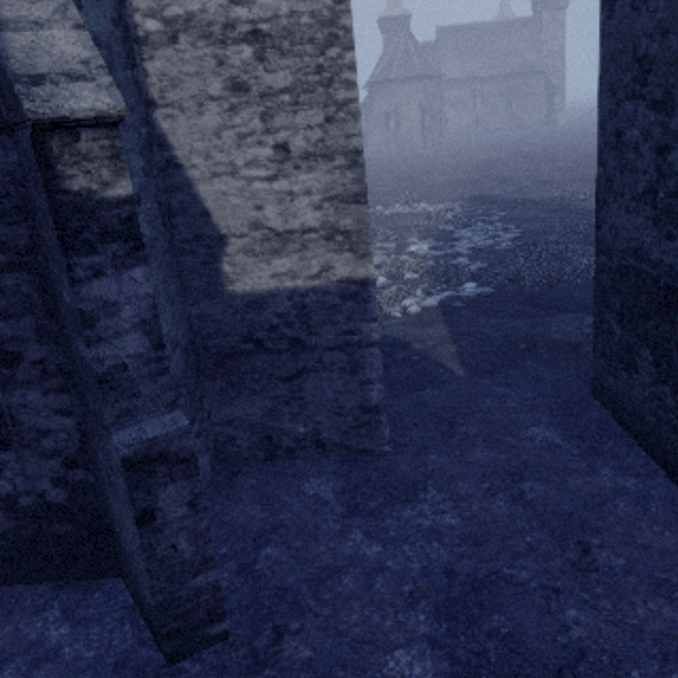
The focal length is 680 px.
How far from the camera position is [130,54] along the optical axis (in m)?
7.73

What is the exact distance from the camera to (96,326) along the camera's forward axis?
5.30 m

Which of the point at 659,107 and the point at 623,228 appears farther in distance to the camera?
the point at 623,228

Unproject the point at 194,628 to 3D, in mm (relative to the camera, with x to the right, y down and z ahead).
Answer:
(-1335, 2674, 6253)

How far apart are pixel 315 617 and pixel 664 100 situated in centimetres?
655

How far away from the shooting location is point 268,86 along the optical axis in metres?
8.14

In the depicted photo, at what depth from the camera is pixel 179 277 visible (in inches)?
345

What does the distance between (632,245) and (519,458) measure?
10.2 feet

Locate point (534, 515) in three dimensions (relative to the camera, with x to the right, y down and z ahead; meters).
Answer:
(2.27, 2.05, 7.86)

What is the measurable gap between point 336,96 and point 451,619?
5924 millimetres

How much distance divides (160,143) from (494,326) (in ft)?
27.8

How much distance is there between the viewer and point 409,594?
22.3ft

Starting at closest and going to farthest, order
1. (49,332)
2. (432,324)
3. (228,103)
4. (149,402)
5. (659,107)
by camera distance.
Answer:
(149,402) < (49,332) < (659,107) < (228,103) < (432,324)

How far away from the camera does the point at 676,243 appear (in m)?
7.39

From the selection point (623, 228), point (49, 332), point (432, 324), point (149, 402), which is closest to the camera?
point (149, 402)

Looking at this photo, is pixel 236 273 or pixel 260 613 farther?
pixel 236 273

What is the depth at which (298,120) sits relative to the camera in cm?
826

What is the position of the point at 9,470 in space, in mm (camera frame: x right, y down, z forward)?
(-3468, 1391, 7157)

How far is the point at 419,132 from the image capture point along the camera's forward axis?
7266cm

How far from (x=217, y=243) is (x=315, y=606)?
15.1 feet

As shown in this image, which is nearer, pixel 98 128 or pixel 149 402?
pixel 98 128

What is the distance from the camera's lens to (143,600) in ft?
21.3

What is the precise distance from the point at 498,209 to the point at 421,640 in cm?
2515
